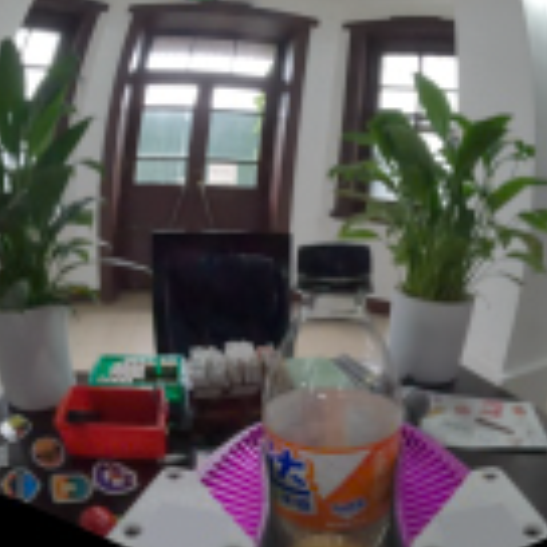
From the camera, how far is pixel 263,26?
~309.8 cm
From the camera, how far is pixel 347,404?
~9.9 cm
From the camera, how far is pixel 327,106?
~338.0 cm
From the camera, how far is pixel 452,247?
~53.3 cm
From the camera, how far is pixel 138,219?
~365.0 cm
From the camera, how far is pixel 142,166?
~353.7 cm
